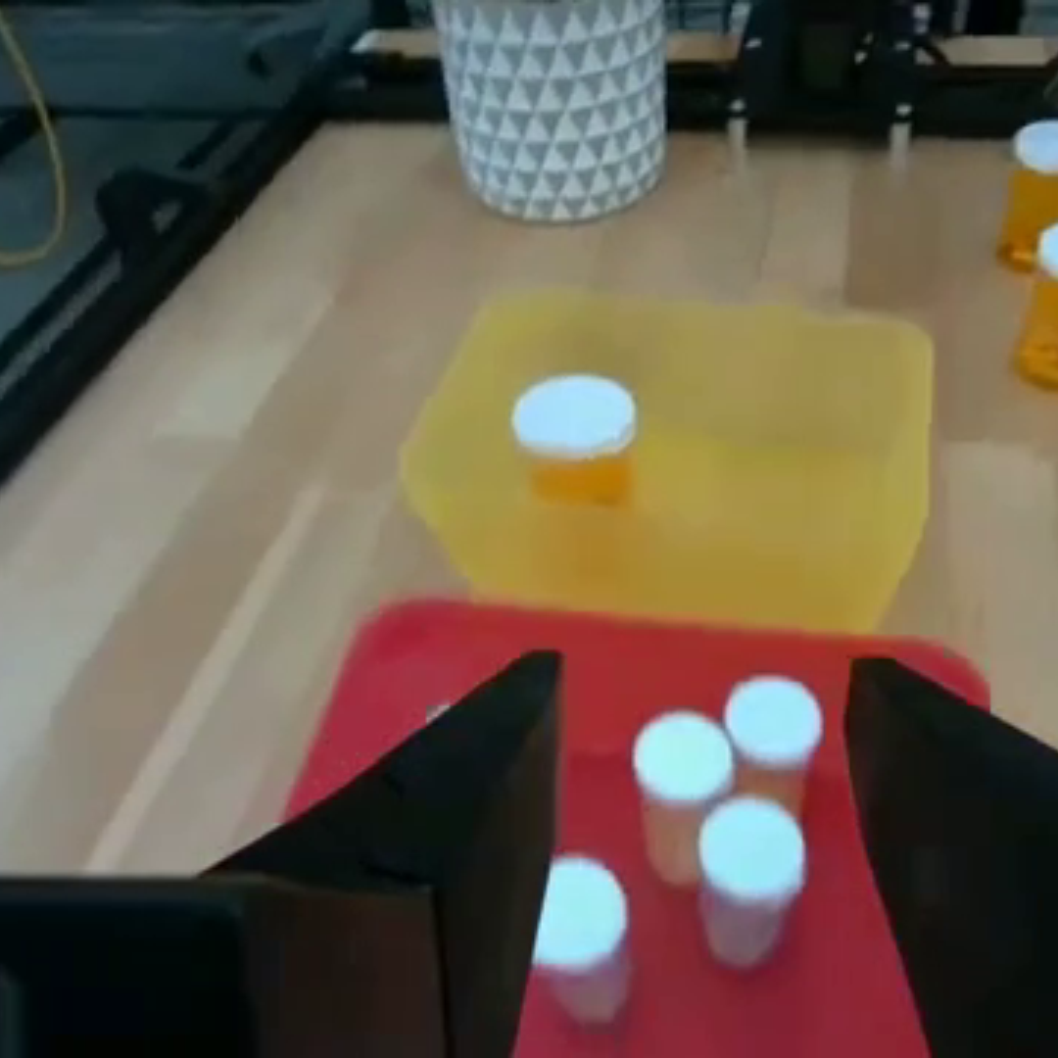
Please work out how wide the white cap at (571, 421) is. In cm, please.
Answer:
About 4.5 cm.
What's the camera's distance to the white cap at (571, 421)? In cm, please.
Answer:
About 34.8 cm.
